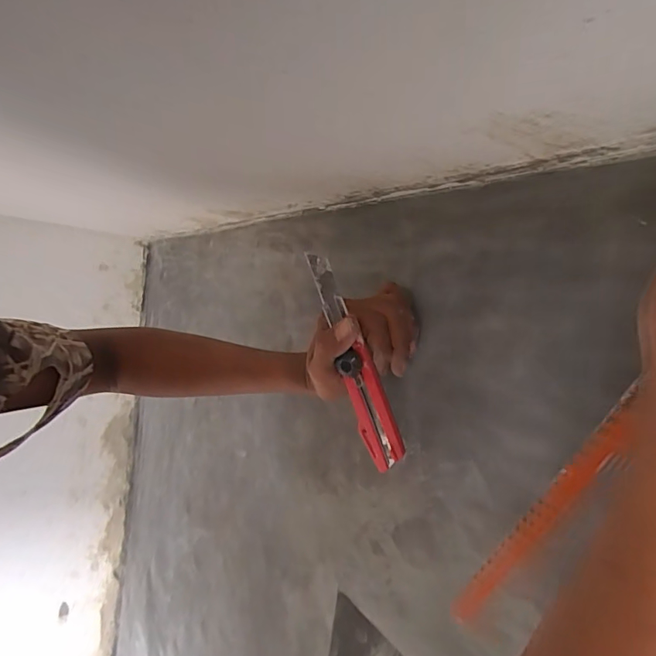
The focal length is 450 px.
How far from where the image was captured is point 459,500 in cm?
33.1

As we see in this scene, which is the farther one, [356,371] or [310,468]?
[310,468]

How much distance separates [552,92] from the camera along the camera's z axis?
0.20 m

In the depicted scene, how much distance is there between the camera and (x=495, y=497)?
0.31m

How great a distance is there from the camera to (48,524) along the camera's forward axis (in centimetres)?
104.0

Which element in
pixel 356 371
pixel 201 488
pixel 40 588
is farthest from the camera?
pixel 40 588

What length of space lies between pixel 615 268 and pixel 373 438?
211 millimetres

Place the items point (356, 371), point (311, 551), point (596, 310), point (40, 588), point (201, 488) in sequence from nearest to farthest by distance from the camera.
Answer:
1. point (596, 310)
2. point (356, 371)
3. point (311, 551)
4. point (201, 488)
5. point (40, 588)

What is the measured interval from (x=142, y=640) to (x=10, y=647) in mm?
286

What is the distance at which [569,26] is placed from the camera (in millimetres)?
156

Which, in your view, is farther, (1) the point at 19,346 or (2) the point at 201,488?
(2) the point at 201,488

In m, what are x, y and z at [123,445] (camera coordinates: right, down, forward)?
(-0.523, 0.301, 1.157)

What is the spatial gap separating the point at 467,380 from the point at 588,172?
0.508 ft

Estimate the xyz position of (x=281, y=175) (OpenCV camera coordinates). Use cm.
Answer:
(-4.0, -13.0, 38.7)

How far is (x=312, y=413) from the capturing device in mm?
493

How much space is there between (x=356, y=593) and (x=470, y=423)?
213 millimetres

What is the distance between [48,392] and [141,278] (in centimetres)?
80.0

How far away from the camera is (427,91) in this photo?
22.5cm

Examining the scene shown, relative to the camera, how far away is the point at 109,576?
1180mm

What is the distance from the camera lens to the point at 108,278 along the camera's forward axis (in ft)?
3.58

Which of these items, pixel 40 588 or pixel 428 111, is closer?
pixel 428 111

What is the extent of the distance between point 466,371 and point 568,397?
0.07m

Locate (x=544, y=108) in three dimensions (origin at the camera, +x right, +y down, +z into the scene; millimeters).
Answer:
(103, -104, 215)
